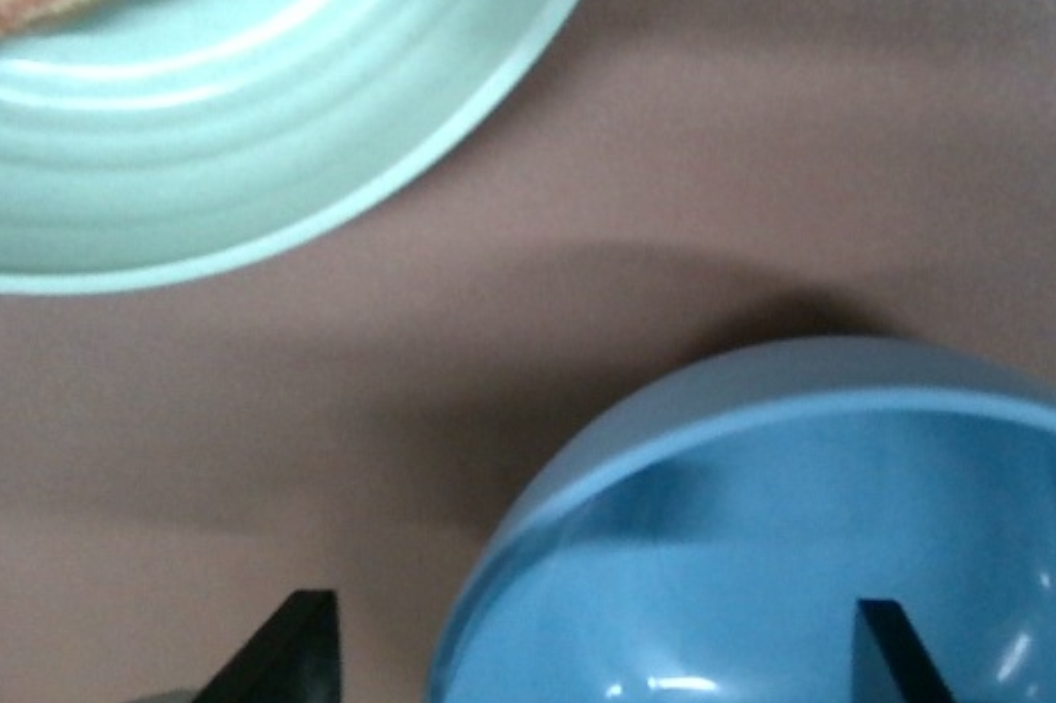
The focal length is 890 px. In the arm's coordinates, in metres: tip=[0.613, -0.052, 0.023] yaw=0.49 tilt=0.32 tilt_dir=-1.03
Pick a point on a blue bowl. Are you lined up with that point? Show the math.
Blue bowl: at (642, 683)
Spot straight below the gripper: (600, 588)
Gap right in the picture ≈ 0.008 m
Gap up in the picture ≈ -0.025 m
Picture right, in the arm's axes = (cos(yaw), sin(yaw)) = (cos(0.49), sin(0.49)) = (0.882, 0.471)
Picture up, in the arm's axes = (-sin(yaw), cos(yaw)) = (-0.471, 0.882)
Move = gap right × picture right + gap up × picture up = 0.008 × (0.882, 0.471) + (-0.025) × (-0.471, 0.882) = (0.019, -0.018) m
New position = tip + move = (0.613, -0.052) + (0.019, -0.018) = (0.632, -0.070) m
Length of the move = √(0.019² + (-0.018)²) = 0.026 m
Lined up (within 0.02 m)? 0.026 ≥ 0.02, so no
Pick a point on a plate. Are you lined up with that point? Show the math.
Plate: at (192, 131)
Spot straight below the gripper: (600, 588)
Gap right in the picture ≈ -0.062 m
Gap up in the picture ≈ 0.094 m
Picture right, in the arm's axes = (cos(yaw), sin(yaw)) = (cos(0.49), sin(0.49)) = (0.882, 0.471)
Picture up, in the arm's axes = (-sin(yaw), cos(yaw)) = (-0.471, 0.882)
Move = gap right × picture right + gap up × picture up = -0.062 × (0.882, 0.471) + 0.094 × (-0.471, 0.882) = (-0.099, 0.054) m
New position = tip + move = (0.613, -0.052) + (-0.099, 0.054) = (0.514, 0.002) m
Length of the move = √((-0.099)² + 0.054²) = 0.113 m
Lined up (within 0.02 m)? 0.113 ≥ 0.02, so no
